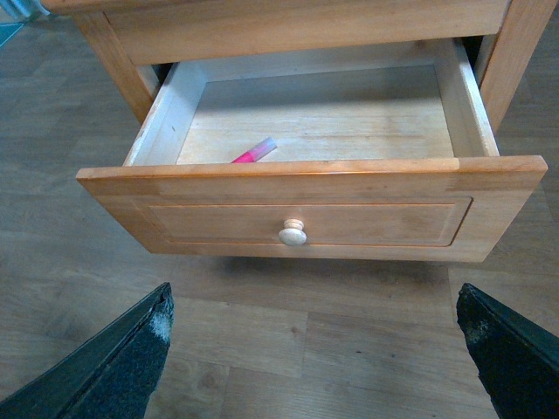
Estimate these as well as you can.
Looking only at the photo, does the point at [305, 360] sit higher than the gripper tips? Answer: no
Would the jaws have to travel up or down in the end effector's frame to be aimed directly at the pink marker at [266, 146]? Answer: down
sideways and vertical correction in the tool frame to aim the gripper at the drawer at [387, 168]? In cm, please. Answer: 6.8 centimeters right / 2.6 centimeters down
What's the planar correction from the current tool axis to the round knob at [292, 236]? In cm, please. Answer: 0.2 centimeters right / 9.8 centimeters down
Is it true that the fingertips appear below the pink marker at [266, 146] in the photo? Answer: yes
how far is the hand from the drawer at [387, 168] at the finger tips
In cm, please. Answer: 17.1 centimeters
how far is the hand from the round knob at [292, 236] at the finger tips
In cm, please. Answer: 20.2 centimeters
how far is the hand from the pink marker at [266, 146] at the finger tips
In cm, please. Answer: 33.8 centimeters
